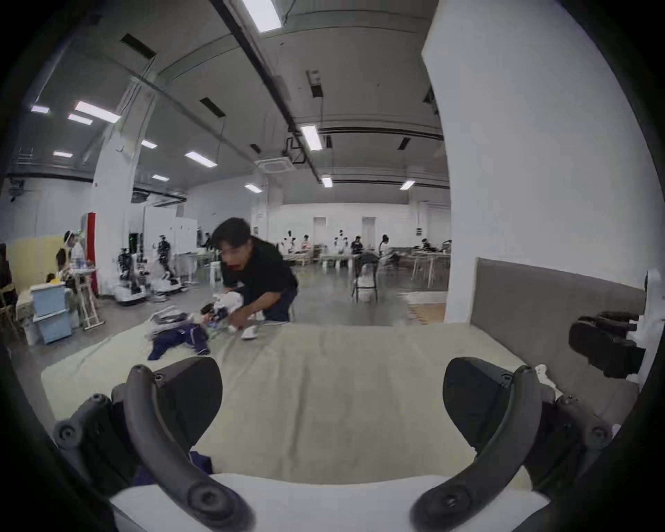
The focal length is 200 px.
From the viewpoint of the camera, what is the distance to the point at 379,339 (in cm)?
86.0

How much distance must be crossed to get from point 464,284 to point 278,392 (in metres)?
1.321

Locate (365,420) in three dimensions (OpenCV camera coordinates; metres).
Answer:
(0.084, 0.394, 0.401)

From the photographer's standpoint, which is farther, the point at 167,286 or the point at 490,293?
the point at 167,286

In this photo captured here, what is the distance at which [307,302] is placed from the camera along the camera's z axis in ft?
10.660

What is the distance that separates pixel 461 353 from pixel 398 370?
0.315m

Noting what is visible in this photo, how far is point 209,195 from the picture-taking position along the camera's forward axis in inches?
309.07

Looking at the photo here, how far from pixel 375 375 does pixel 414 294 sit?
3.169 m

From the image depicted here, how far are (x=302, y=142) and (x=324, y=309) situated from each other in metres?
4.425

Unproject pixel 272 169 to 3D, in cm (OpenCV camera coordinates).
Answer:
(-190.7, -307.4, 555.0)

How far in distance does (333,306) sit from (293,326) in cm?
208.4

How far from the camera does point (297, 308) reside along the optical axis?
9.585 ft

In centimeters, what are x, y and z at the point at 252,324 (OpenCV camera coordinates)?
(-45.2, 32.4, 102.3)

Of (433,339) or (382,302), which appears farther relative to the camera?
(382,302)

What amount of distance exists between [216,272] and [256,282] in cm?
374.8

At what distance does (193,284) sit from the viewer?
163.75 inches

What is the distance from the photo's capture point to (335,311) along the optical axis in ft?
9.216

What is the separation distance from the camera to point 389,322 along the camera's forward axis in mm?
2299

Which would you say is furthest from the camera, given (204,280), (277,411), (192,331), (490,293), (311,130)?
(204,280)

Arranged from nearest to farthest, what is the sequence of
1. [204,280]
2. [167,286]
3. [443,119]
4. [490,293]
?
[490,293], [443,119], [167,286], [204,280]

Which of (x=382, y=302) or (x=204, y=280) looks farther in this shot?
(x=204, y=280)

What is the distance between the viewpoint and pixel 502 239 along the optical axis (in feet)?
2.581

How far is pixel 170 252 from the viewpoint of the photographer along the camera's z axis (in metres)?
3.250
